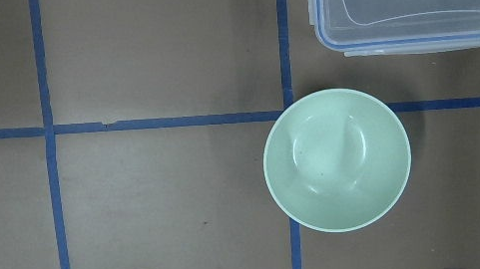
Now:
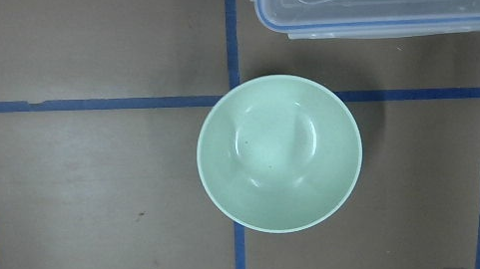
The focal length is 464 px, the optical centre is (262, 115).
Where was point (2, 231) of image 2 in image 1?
[76, 244]
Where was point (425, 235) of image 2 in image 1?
[466, 233]
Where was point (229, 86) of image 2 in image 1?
[283, 102]
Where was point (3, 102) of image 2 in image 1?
[80, 123]
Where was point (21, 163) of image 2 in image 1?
[95, 179]
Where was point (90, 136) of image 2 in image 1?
[158, 152]
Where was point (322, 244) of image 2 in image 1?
[372, 245]
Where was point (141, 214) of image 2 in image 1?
[204, 223]
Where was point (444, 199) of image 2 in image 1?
out of view
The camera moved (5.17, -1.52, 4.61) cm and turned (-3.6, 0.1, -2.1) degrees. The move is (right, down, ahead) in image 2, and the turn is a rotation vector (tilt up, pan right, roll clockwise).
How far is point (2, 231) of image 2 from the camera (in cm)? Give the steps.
Match in image 1: (76, 244)
Lens distortion: small
With the camera's turn undone = (76, 244) rotated by (3.6, -0.1, 2.1) degrees = (74, 206)
Parallax in x = 74 − 2 = 72 px
Pixels from centre = 74 − 262 = -188 px
Depth = (focal length × move right − pixels from centre × move ahead) / parallax = (464 × 5.17 − (-188) × 4.61) / 72 = (2398.88 − (-866.68)) / 72 = 3265.56 / 72 = 45.4 cm
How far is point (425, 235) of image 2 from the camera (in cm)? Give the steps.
Match in image 1: (466, 233)
Lens distortion: small
With the camera's turn undone = (466, 233) rotated by (3.6, -0.1, 2.1) degrees = (458, 210)
Parallax in x = 458 − 425 = 33 px
Pixels from centre = 458 − 262 = 196 px
Depth = (focal length × move right − pixels from centre × move ahead) / parallax = (464 × 5.17 − 196 × 4.61) / 33 = (2398.88 − 903.56) / 33 = 1495.32 / 33 = 45.3 cm
